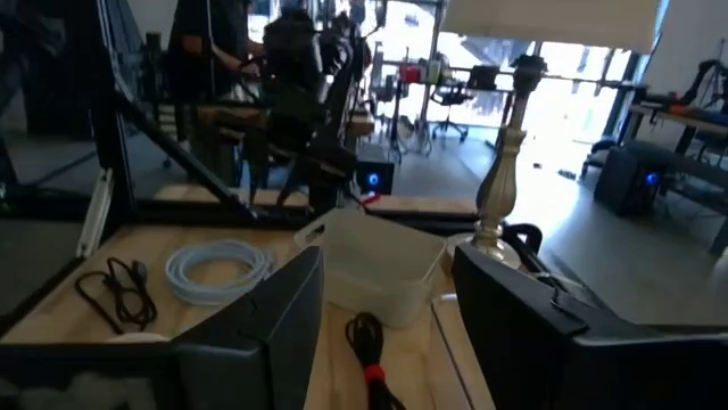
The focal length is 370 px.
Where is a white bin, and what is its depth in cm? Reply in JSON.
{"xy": [382, 255], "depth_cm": 59.8}
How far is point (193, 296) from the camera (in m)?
0.498
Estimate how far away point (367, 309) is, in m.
0.496
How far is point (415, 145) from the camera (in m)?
4.193
